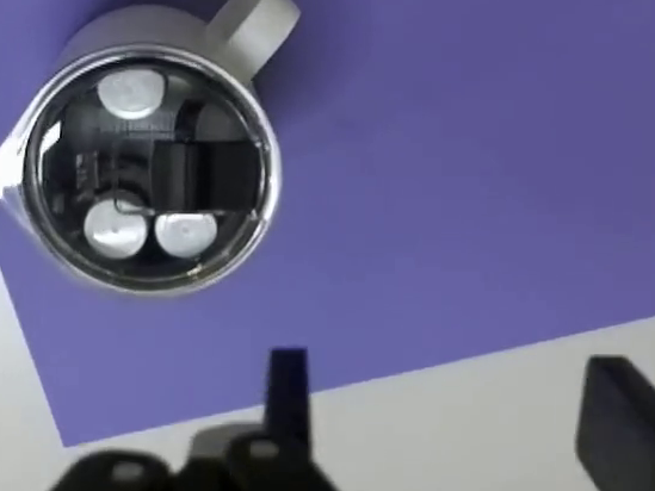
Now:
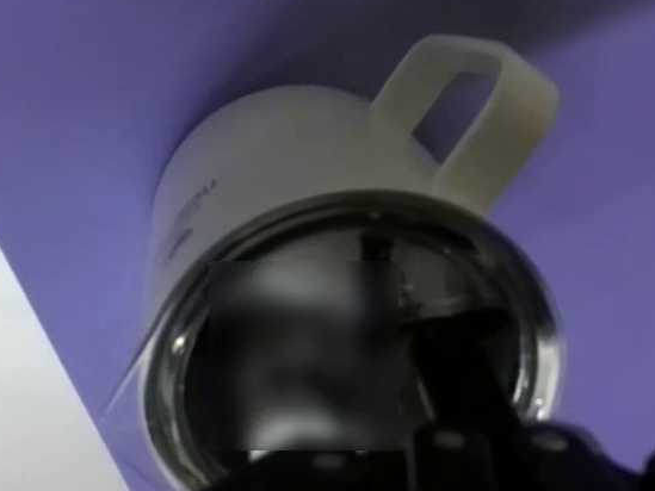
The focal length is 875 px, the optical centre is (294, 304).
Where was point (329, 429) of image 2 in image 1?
[133, 208]
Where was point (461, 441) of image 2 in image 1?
on the gripper
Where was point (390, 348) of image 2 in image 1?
[174, 148]
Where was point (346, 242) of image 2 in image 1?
[154, 84]
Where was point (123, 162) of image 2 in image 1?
[31, 44]
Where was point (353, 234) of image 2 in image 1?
[158, 79]
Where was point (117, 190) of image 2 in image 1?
[25, 63]
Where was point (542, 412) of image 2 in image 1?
[269, 215]
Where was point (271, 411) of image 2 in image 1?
[97, 192]
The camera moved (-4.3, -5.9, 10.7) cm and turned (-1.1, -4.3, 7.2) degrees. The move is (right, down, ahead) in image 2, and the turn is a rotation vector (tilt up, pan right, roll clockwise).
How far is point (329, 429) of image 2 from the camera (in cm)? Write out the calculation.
Match in image 1: (133, 208)
Lens distortion: small
Corrected for the turn = (133, 208) rotated by (1.1, 4.3, -7.2) degrees = (188, 209)
Disparity in y = 209 - 429 = -220 px
Pixels from centre = 209 - 304 = -95 px
Depth = (focal length · move down - pixels from centre · move ahead) / disparity = (875 · (-5.9) - (-95) · 10.7) / (-220) = (-5162.5 - (-1016.5)) / (-220) = -4146 / (-220) = 18.8 cm
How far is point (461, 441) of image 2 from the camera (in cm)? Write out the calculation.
Match in image 1: it moves with the camera, so can't triangulate
Estimated depth ≈ 12.5 cm
